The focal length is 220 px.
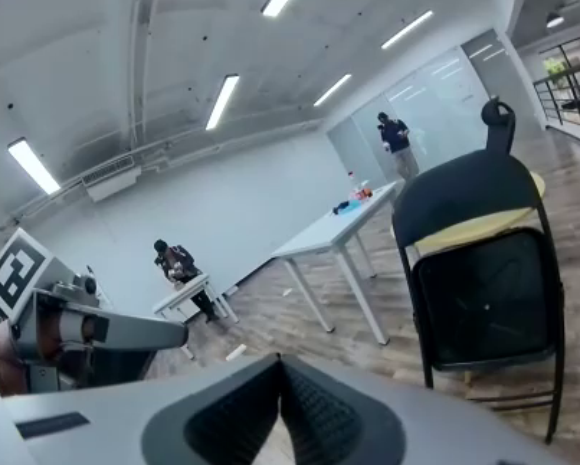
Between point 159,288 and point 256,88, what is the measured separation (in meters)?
4.667

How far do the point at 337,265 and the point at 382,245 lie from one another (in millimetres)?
615

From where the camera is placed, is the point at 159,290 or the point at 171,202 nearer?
the point at 159,290

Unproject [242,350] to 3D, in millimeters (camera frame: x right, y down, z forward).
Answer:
(-463, 1148, 1901)

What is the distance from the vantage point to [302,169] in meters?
5.645

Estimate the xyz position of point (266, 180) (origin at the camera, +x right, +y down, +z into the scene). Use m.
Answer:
(-0.544, -1.238, 5.080)

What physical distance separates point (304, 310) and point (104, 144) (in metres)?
4.051

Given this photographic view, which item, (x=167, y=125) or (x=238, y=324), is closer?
(x=238, y=324)

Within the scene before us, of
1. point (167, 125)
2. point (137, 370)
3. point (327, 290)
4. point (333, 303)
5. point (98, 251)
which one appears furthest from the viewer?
point (167, 125)

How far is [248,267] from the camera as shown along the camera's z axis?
444.4cm

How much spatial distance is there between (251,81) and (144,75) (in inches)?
97.38

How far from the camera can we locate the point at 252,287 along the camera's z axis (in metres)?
3.793

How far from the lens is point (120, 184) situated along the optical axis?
3.285 meters

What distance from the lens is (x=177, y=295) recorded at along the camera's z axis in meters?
2.375

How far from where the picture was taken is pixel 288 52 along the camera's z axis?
3746 mm

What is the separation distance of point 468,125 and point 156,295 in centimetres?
735.8

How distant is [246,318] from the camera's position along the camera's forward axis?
2614mm

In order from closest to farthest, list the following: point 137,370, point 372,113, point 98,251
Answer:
point 137,370 < point 98,251 < point 372,113

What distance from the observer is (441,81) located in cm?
379.1

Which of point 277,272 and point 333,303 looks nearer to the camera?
point 333,303

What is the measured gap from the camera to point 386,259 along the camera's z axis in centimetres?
216.2

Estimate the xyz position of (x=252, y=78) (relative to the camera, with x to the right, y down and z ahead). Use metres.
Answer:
(-0.760, -3.224, 4.004)

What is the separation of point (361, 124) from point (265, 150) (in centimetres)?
274.1
